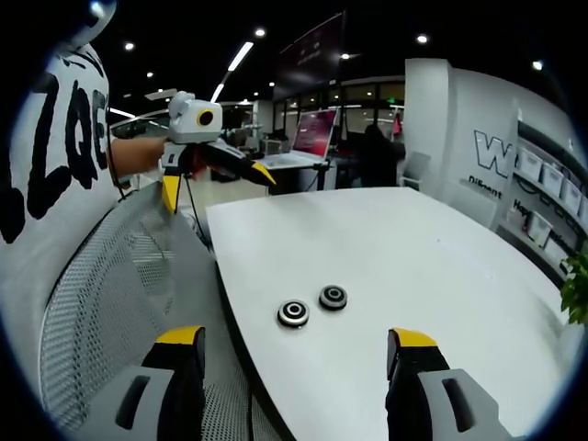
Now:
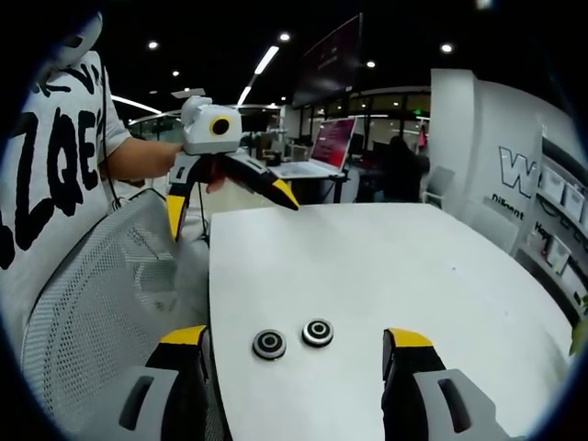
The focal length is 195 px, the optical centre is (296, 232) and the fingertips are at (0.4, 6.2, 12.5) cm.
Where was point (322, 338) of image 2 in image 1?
[339, 301]
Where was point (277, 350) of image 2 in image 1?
[302, 317]
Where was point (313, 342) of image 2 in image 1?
[331, 305]
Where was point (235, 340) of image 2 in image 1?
[258, 313]
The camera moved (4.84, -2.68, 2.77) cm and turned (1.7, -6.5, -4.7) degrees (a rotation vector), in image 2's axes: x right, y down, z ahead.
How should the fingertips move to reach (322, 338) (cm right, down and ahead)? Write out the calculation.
In image 1: (339, 301)
Lens distortion: large, but it mostly cancels out here
With the camera's turn undone = (339, 301) rotated by (-1.7, 6.5, 4.7) degrees = (357, 314)
Disparity in x = 357 − 322 = 35 px
Pixels from centre = 357 − 296 = 61 px
Depth = (focal length × move right − pixels from centre × move ahead) / disparity = (195 × 4.84 − 61 × 2.77) / 35 = (943.8 − 168.97) / 35 = 774.83 / 35 = 22.1 cm
Right of the camera ≈ 3.3 cm
Down from the camera ≈ 13.5 cm
From the fingertips = (right, down, depth) − fingertips = (3.3, 13.5, 22.1) − (0.4, 6.2, 12.5) = (2.9, 7.3, 9.6) cm
Between the fingers? no
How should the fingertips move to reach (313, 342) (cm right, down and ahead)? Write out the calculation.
In image 1: (331, 305)
Lens distortion: large, but it mostly cancels out here
With the camera's turn undone = (331, 305) rotated by (-1.7, 6.5, 4.7) degrees = (348, 317)
Disparity in x = 348 − 313 = 35 px
Pixels from centre = 348 − 296 = 52 px
Depth = (focal length × move right − pixels from centre × move ahead) / disparity = (195 × 4.84 − 52 × 2.77) / 35 = (943.8 − 144.04) / 35 = 799.76 / 35 = 22.9 cm
Right of the camera ≈ 2.2 cm
Down from the camera ≈ 14.5 cm
From the fingertips = (right, down, depth) − fingertips = (2.2, 14.5, 22.9) − (0.4, 6.2, 12.5) = (1.8, 8.3, 10.4) cm
Between the fingers? no
